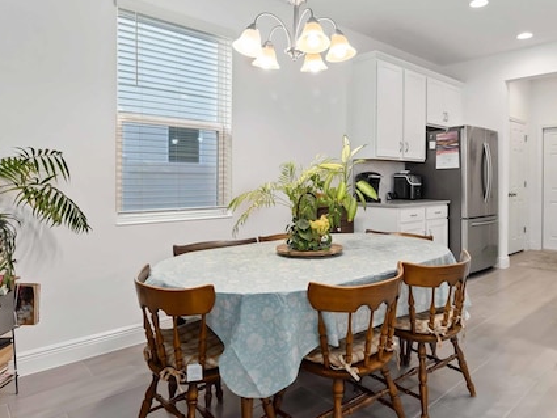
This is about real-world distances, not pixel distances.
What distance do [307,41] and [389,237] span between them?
4.62 ft

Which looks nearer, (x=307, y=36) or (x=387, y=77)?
(x=307, y=36)

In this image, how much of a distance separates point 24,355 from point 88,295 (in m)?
0.47

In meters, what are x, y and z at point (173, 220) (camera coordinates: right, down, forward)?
(-0.80, 0.09, 3.21)

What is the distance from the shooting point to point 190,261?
2086 mm

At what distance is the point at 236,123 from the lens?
11.4ft

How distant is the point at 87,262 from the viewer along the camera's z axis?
284 centimetres

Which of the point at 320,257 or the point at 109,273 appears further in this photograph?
the point at 109,273

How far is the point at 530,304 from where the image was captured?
3.68m

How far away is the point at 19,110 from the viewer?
100 inches

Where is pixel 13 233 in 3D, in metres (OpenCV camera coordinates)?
(-1.50, 0.14, 2.42)

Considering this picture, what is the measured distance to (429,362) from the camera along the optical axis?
8.31 feet

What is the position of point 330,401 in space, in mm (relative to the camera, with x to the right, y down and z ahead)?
(294, 1047, 2211)

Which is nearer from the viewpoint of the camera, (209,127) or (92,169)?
(92,169)

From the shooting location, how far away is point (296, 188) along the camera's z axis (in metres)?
2.15

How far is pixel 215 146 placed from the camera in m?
3.45

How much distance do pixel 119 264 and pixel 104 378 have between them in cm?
76

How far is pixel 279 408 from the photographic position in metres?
2.08

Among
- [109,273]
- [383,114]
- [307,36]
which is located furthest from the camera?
[383,114]

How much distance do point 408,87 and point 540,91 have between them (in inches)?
128

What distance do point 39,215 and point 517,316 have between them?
3.75 meters

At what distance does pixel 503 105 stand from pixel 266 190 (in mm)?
4353

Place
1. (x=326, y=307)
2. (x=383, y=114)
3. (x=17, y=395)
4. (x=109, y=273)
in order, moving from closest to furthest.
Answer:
(x=326, y=307) → (x=17, y=395) → (x=109, y=273) → (x=383, y=114)
